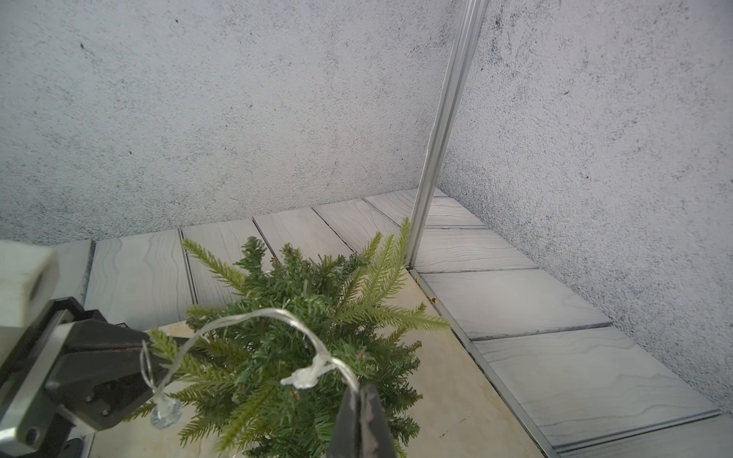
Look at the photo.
1. Tell which is farther away: pixel (417, 143) or pixel (664, 183). Tell me briefly.
That would be pixel (417, 143).
2. What's the camera's distance to pixel (432, 49)? Tell me briefly.
Roughly 483 mm.
3. Pixel (231, 51): more than 800 mm from the lens or not? Yes or no?
no
